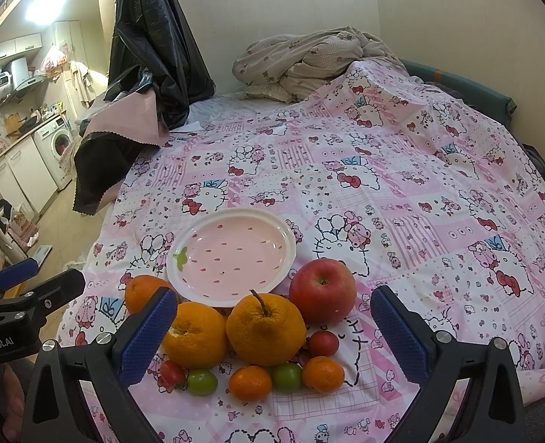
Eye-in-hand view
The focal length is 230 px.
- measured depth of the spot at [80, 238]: 1021 mm
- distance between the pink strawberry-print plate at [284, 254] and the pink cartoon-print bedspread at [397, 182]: 297 mm
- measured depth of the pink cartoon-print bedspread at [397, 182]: 440 mm
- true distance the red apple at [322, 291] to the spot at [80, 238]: 1415 mm
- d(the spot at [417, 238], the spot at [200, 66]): 1491 mm
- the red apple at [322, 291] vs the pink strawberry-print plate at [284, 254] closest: the red apple
